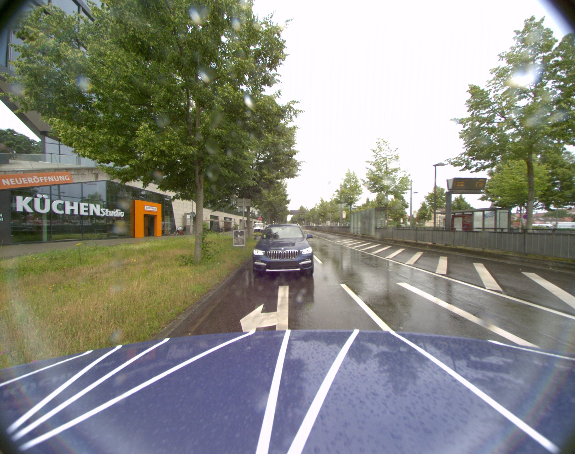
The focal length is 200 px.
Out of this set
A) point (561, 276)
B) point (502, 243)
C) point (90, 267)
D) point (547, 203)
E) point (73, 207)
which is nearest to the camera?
point (561, 276)

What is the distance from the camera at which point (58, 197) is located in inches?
571

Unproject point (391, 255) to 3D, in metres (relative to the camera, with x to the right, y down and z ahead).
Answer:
(5.48, 1.51, 10.63)

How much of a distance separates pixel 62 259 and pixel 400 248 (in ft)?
54.9

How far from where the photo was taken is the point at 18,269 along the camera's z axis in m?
6.12

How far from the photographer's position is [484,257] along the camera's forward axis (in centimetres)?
813

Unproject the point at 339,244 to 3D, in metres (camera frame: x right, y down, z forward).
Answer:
(4.36, 1.49, 16.84)

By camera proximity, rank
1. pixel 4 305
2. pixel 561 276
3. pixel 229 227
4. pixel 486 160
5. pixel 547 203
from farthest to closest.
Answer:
pixel 229 227 → pixel 547 203 → pixel 486 160 → pixel 561 276 → pixel 4 305

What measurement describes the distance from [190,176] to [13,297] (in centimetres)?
461

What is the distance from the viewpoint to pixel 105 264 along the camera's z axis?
715cm

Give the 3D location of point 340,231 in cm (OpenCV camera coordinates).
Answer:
(800, 74, 3043)

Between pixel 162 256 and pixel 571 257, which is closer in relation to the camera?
pixel 571 257

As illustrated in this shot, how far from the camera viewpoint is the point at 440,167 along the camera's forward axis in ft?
36.5

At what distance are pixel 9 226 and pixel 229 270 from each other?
613 inches

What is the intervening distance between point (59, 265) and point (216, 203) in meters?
11.5

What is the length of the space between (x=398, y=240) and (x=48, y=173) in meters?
24.8

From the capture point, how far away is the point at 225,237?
20200mm

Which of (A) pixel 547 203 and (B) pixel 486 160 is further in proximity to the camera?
(A) pixel 547 203

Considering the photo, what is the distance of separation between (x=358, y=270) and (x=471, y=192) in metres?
7.86

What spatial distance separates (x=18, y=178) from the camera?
41.1 ft

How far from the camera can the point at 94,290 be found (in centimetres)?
438

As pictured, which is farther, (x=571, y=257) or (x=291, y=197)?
(x=291, y=197)

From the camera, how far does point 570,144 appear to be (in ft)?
20.8
